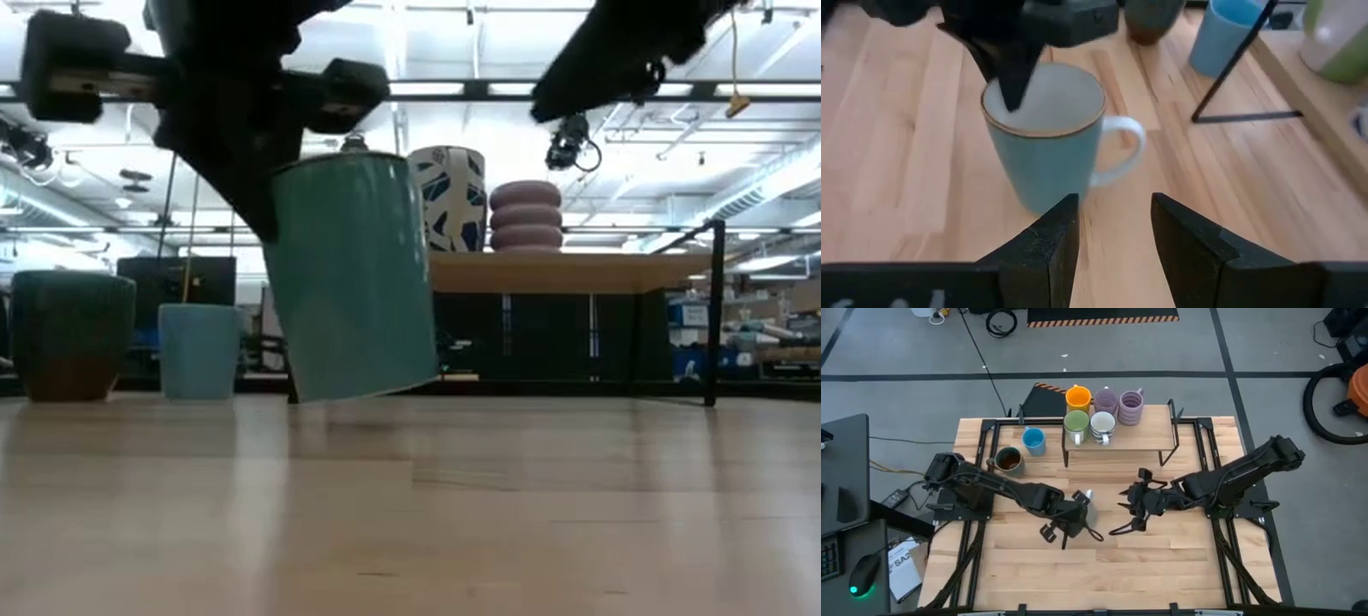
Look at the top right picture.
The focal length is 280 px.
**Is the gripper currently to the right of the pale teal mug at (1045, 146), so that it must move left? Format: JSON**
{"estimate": true}

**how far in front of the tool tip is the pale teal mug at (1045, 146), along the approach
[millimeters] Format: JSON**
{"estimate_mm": 84}

